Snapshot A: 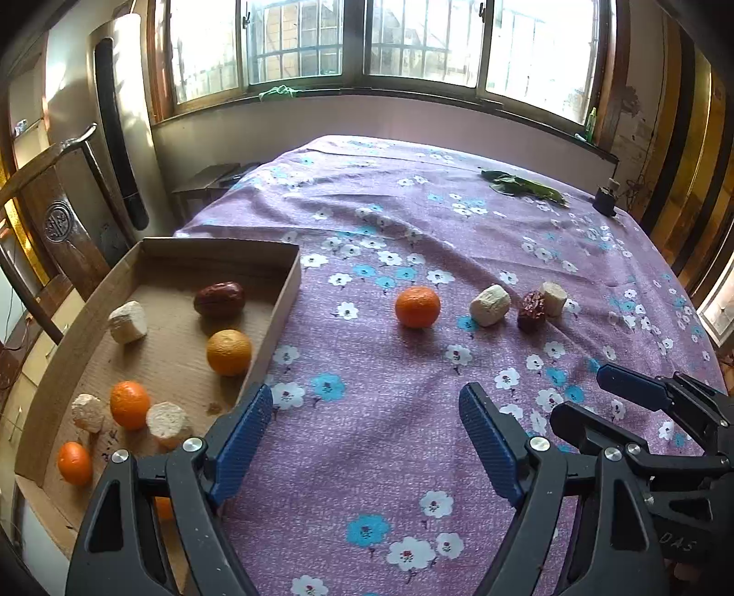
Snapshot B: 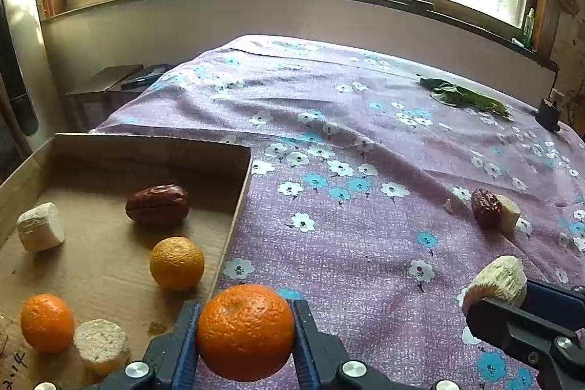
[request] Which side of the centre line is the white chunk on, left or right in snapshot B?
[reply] left
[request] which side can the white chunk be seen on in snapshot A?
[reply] right
